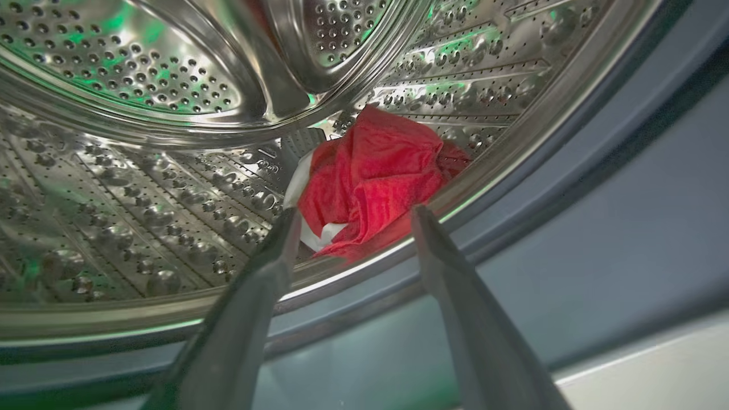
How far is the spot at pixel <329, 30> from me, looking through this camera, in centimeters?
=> It's about 35.5 cm away.
